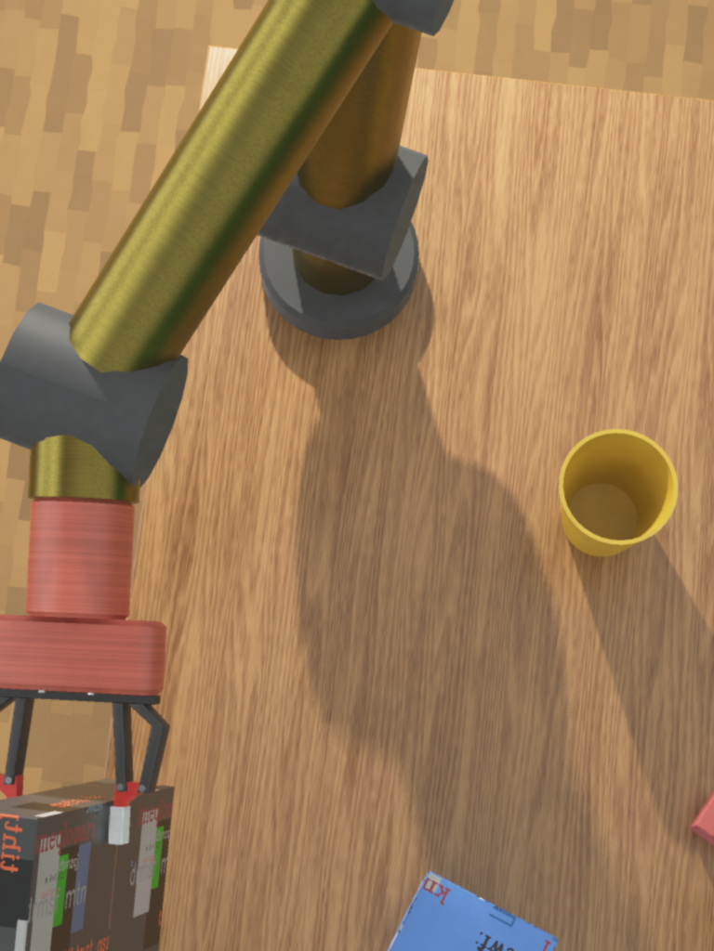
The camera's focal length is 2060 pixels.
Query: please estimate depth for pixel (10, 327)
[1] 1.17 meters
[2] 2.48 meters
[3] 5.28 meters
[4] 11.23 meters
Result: 2
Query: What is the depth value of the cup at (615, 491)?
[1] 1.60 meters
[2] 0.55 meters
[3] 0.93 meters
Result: 1
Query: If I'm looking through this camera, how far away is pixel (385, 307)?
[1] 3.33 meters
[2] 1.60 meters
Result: 2
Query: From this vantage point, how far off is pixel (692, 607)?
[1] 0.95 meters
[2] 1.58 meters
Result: 2
